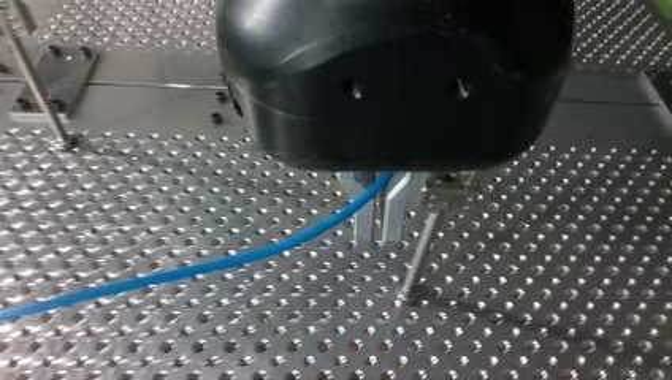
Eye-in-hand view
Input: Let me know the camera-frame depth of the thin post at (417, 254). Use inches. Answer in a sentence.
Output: The z-distance from the camera to the thin post at (417, 254) is 11.7 in.
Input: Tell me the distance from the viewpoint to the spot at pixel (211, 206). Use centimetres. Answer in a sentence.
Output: The camera sees the spot at pixel (211, 206) at a depth of 37.8 cm.
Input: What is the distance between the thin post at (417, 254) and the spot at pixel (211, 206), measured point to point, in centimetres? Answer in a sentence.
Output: Taking depth into account, the thin post at (417, 254) and the spot at pixel (211, 206) are 17.2 cm apart.
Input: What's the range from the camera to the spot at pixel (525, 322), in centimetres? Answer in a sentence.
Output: Measured from the camera, the spot at pixel (525, 322) is 33.0 cm away.
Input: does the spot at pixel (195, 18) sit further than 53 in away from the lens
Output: no
